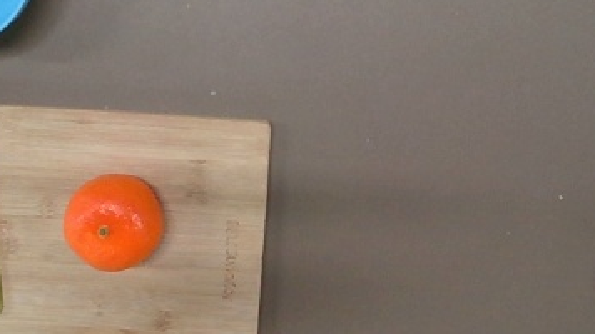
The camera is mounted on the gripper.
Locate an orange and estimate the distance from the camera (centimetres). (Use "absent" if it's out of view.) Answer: <112, 221>, 48 centimeters
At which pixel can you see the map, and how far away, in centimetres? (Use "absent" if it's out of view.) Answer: absent
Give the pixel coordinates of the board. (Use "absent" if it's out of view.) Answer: <194, 301>
